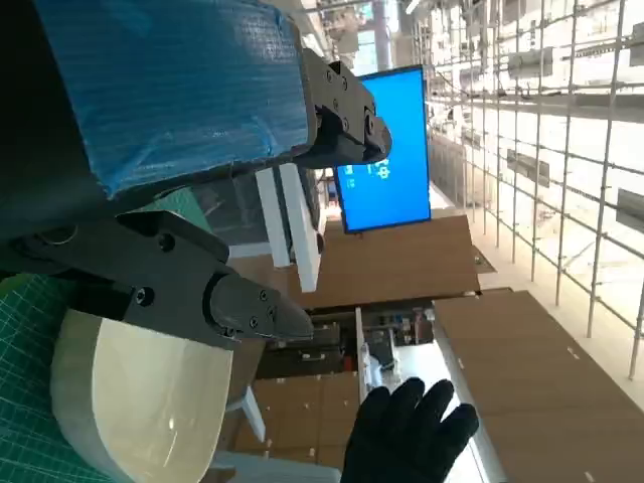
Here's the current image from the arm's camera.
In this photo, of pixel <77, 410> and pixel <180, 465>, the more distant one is pixel <180, 465>.
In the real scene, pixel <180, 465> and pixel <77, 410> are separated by 6.1 inches, point to point.
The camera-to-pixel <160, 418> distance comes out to 15.3 inches.
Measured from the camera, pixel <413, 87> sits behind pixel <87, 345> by 36.2 inches.
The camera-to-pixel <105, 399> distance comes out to 12.4 inches.
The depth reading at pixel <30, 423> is 10.0 inches.
